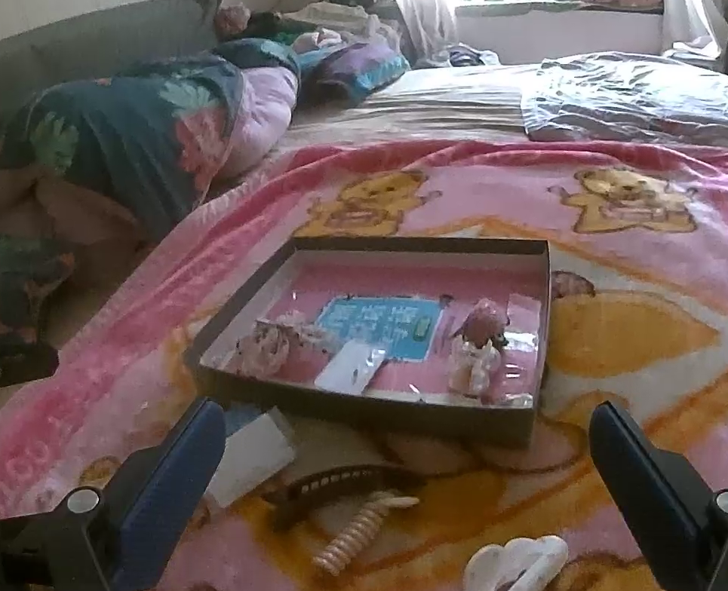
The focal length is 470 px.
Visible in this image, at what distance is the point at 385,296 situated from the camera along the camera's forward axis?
47.8cm

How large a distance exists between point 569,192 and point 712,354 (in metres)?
0.347

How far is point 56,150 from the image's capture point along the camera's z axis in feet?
1.796

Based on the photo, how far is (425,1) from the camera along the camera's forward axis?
7.662ft

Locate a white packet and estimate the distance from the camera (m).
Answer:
[253,452], 0.313 m

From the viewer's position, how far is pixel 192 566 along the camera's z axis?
0.255 meters

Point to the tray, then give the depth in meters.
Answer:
(380, 415), 0.326 meters

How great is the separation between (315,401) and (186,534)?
142 millimetres

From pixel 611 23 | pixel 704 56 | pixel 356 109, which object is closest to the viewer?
pixel 356 109

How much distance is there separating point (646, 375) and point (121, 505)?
360mm

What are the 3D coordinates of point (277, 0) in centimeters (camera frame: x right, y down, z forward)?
(-60.7, -191.3, 255.1)

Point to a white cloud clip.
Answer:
[505, 589]

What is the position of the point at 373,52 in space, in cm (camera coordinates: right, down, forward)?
(1.8, -86.7, 149.5)

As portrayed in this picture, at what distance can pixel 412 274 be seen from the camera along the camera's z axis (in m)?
0.502

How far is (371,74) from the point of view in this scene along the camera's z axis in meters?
1.411

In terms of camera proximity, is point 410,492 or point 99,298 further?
point 99,298

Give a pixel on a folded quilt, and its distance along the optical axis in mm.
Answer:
(124, 144), 601 mm

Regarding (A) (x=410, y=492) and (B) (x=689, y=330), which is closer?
(A) (x=410, y=492)

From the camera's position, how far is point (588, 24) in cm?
218.4

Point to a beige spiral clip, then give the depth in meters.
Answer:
(357, 532), 0.254 meters

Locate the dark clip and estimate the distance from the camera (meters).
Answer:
[335,479], 0.283 meters

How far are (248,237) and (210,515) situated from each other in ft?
1.515

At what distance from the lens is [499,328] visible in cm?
36.9
